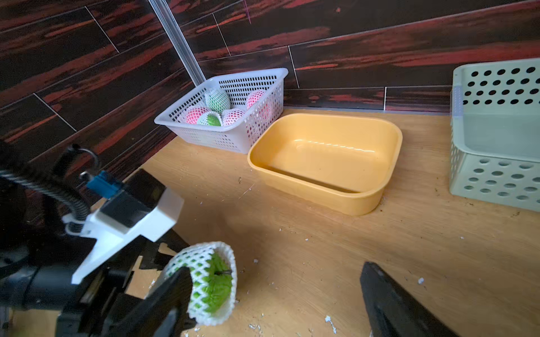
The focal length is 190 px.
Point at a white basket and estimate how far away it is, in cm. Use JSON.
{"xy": [235, 137], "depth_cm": 41.6}
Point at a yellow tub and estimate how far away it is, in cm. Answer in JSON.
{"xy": [327, 158], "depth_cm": 37.6}
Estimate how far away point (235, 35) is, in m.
0.550
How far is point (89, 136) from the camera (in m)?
0.576
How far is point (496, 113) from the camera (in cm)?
32.3
